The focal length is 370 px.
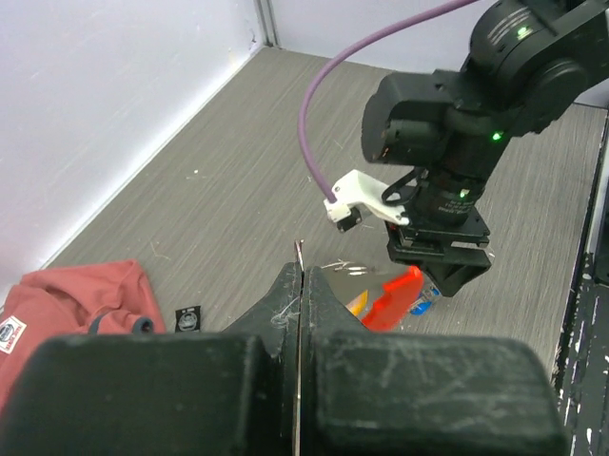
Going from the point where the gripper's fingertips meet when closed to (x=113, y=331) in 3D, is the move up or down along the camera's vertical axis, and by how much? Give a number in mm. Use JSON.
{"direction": "down", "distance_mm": 109}

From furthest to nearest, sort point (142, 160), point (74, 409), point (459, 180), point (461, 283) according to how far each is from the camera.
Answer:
point (142, 160)
point (461, 283)
point (459, 180)
point (74, 409)

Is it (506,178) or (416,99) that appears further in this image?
(506,178)

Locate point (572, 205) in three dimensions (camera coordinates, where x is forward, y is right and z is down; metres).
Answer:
(0.520, 0.378, -0.034)

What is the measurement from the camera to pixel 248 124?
2.363 feet

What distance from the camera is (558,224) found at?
1.660 feet

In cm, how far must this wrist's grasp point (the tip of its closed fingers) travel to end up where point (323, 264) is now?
37.7

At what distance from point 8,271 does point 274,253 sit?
41.4 cm

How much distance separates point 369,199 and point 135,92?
52.2cm

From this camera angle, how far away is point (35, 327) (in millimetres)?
477

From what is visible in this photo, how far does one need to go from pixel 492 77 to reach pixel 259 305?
247 millimetres

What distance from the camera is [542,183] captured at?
0.55m

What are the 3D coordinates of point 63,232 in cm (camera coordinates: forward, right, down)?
(61.8, -40.4, 0.4)

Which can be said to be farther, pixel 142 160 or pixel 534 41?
pixel 142 160

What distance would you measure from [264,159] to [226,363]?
64.6 centimetres

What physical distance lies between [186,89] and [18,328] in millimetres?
512

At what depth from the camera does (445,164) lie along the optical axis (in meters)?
0.30

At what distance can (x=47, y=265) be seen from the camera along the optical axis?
1.959ft

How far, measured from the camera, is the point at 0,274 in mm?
559

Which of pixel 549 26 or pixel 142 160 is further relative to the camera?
pixel 142 160

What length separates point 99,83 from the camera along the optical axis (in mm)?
595

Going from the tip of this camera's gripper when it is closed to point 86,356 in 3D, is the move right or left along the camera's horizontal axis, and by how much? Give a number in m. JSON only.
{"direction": "left", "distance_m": 0.018}

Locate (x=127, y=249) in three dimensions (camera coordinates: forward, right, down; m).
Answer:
(0.590, -0.281, 0.031)

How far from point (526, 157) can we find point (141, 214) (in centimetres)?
63.3

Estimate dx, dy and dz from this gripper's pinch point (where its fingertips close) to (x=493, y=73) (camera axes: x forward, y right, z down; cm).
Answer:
(10.5, 13.3, -12.5)

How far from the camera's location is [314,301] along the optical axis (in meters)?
0.10

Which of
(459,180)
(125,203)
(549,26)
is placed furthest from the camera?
(125,203)
